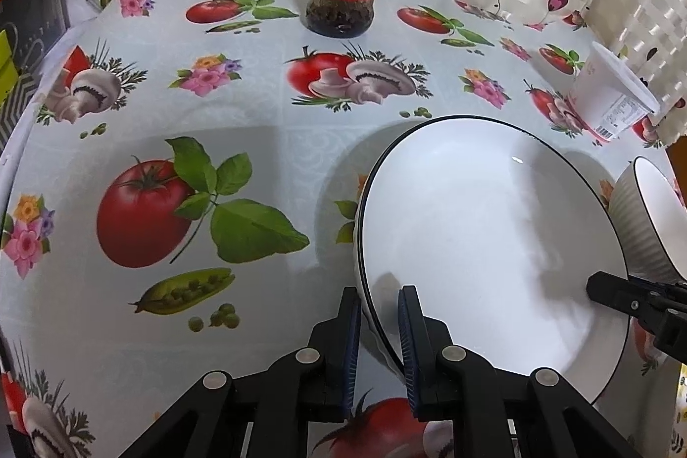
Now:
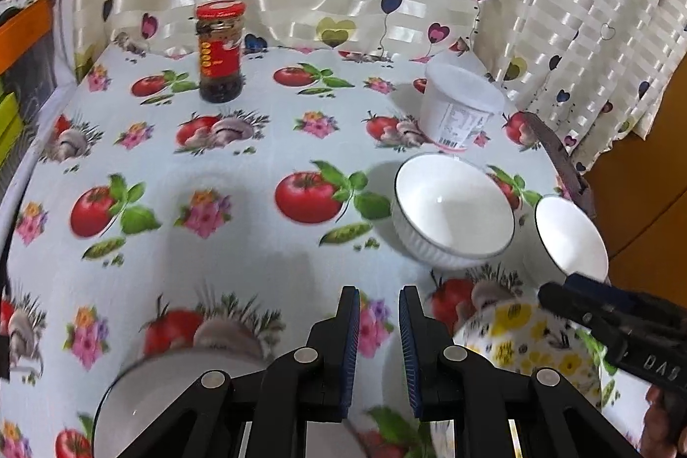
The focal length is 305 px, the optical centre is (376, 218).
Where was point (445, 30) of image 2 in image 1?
[564, 0]
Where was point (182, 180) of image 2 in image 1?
[326, 154]
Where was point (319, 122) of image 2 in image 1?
[486, 85]
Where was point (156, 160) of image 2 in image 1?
[259, 115]
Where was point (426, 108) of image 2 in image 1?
[586, 89]
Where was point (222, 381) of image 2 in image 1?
on the gripper
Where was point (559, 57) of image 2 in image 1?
[656, 50]
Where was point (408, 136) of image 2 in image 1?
[569, 119]
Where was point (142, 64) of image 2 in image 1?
out of view
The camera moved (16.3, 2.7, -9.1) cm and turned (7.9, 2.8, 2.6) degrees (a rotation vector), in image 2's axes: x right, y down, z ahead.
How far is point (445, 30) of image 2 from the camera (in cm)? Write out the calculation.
Same point in image 1: (564, 0)
Lens distortion: too large to triangulate
Depth ≈ 52.5 cm
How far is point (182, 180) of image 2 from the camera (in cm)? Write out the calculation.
Same point in image 1: (326, 154)
Lens distortion: too large to triangulate
Depth ≈ 27.0 cm
